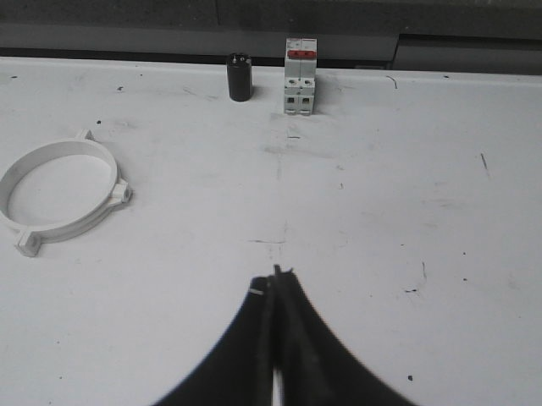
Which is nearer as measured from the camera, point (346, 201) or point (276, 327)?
point (276, 327)

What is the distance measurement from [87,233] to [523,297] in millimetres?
401

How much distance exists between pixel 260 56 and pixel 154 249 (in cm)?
31.2

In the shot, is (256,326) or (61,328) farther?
(61,328)

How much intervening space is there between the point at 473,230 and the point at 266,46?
341 millimetres

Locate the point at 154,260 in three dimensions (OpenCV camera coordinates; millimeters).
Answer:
(-105, 63, 387)

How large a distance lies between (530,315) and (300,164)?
0.252m

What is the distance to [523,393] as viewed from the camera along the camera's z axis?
313 millimetres

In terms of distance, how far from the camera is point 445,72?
1.858 feet

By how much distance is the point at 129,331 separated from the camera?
0.346 m

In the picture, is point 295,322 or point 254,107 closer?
point 295,322

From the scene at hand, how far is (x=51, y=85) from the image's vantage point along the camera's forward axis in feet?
1.804

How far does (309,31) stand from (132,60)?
0.252m

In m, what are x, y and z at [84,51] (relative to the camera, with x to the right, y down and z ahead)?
(-0.257, -0.199, 0.588)

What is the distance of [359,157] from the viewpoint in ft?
1.526

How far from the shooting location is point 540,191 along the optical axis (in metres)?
0.434

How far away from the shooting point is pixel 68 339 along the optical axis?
342 mm

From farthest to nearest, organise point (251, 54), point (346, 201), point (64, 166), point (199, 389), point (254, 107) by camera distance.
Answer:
point (251, 54), point (254, 107), point (64, 166), point (346, 201), point (199, 389)

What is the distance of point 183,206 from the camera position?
427 mm

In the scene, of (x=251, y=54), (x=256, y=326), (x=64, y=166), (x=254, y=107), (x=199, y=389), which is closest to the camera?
(x=199, y=389)

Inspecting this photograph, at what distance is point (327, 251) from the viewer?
391 millimetres

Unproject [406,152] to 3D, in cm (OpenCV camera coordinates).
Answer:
(15.6, -4.6, 47.0)

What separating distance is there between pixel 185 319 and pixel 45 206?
19.7cm
